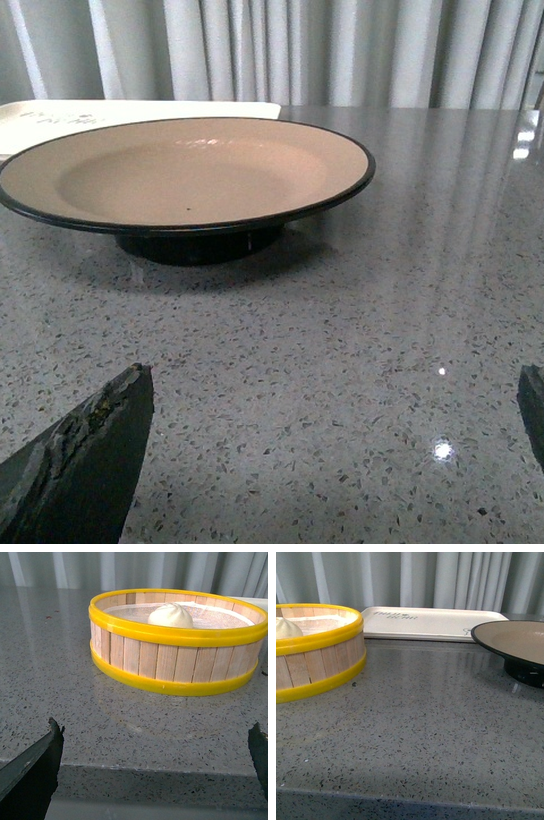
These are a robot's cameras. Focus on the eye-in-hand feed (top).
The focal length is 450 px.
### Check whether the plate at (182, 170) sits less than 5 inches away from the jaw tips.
No

